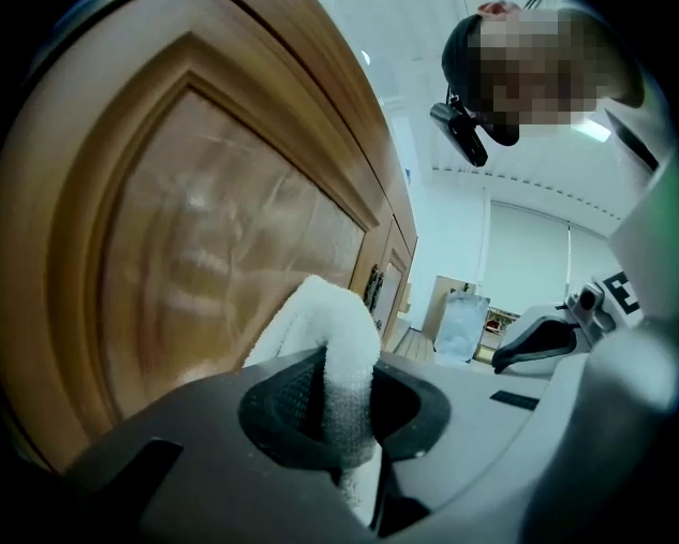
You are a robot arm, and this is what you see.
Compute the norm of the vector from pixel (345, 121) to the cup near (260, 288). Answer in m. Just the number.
No cup in view

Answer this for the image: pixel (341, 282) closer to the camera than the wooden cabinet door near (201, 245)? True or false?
False

